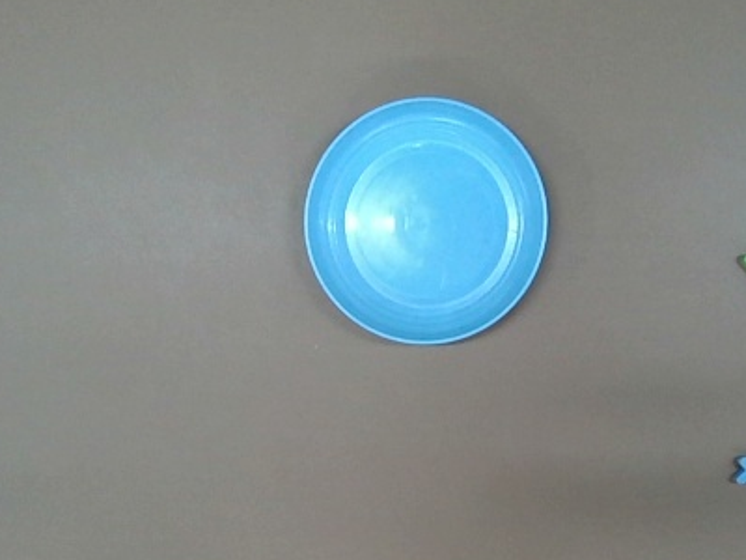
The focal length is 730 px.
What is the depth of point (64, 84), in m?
0.615
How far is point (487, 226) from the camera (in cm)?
60.9
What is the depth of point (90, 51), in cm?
61.1
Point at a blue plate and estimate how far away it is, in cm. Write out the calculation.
Pixel: (424, 219)
Endpoints: (303, 221), (549, 221)
Size in the image = 549 − 303 = 246 px
Physical size ≈ 20.2 cm
Depth = focal length × physical size ÷ size in the image = 730 × 20.2 ÷ 246 = 59.9 cm
